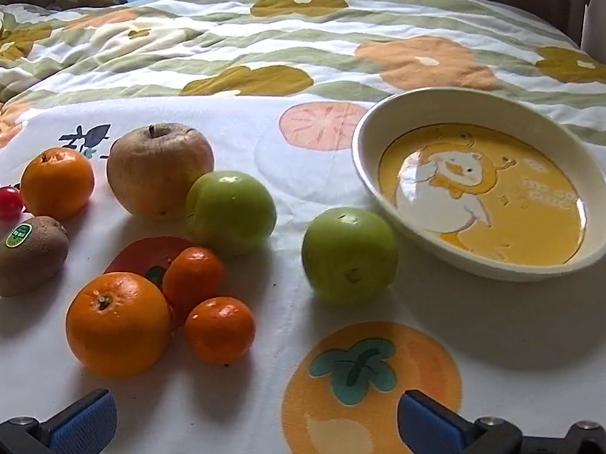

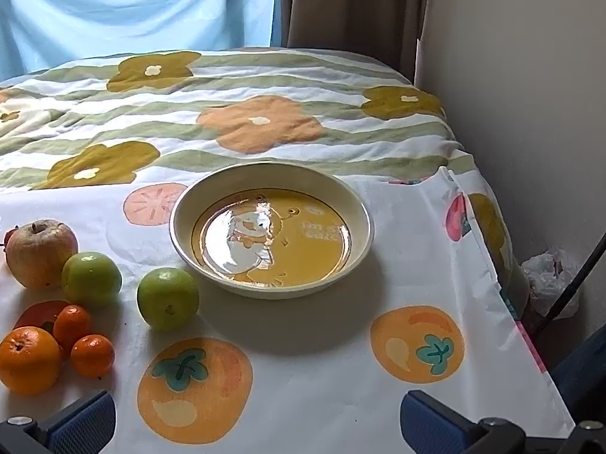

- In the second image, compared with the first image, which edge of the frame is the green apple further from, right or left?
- Right.
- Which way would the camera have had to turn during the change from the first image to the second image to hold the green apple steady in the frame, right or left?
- Left.
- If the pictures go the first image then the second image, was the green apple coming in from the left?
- No.
